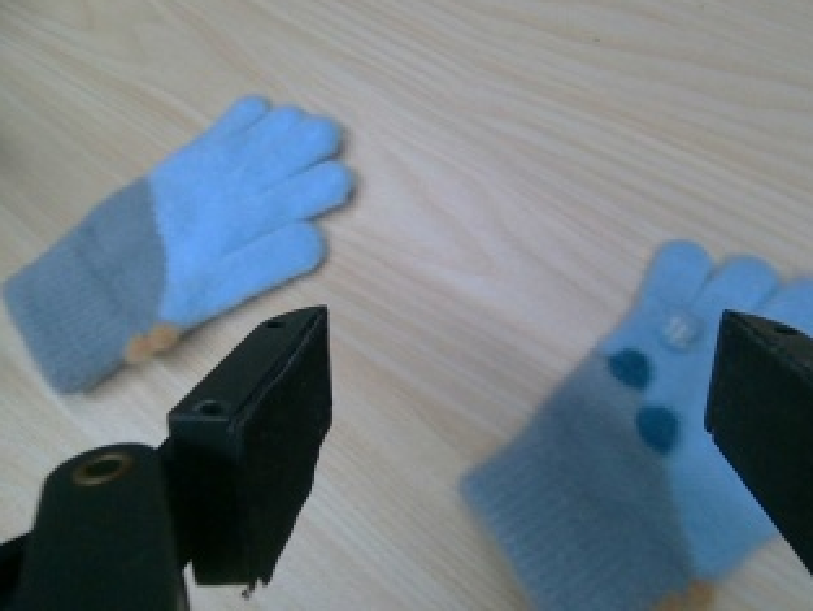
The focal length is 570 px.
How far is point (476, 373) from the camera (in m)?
0.191
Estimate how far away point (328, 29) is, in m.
0.257
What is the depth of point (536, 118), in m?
0.226
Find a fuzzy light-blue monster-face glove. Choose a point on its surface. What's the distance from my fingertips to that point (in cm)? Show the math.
Where the fingertips would meet: at (508, 332), depth ≈ 11.2 cm
Fuzzy light-blue monster-face glove: at (198, 237), depth ≈ 21.2 cm
Ahead = object depth − fingertip depth = 21.2 − 11.2 = 10.0 cm
Right of the fingertips ≈ -10.9 cm
Down from the fingertips ≈ -2.9 cm
Distance = √(ahead² + right² + down²) = √(10.0² + (-10.9)² + (-2.9)²) = 15.1 cm
